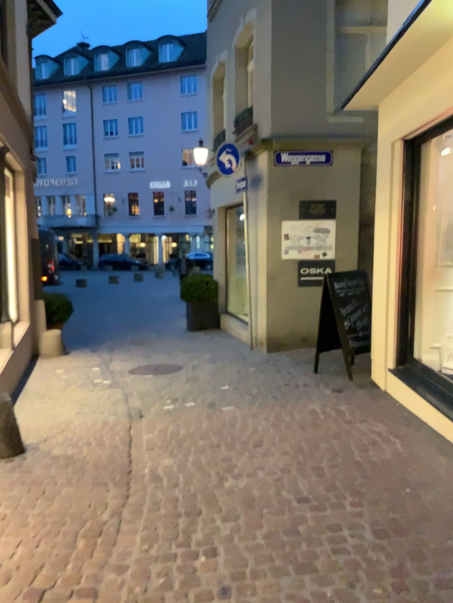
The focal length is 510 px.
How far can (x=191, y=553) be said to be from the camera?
7.91 ft

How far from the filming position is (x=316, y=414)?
4.58m

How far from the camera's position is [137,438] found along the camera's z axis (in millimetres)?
4094

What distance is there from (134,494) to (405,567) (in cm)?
159

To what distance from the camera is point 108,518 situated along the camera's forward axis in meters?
2.78

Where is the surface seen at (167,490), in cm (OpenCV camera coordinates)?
(-36, 121, 313)

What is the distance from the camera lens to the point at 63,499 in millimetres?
2992

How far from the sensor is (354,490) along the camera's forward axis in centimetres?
301

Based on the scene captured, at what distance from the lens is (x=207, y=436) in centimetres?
412

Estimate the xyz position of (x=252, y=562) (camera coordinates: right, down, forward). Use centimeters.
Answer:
(12, 123, 231)

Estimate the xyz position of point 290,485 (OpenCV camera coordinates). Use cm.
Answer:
(40, 118, 312)

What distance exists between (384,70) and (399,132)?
21.5 inches

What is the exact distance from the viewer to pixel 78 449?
382 cm

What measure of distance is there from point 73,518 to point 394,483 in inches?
74.4

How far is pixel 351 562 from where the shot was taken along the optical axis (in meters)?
2.28
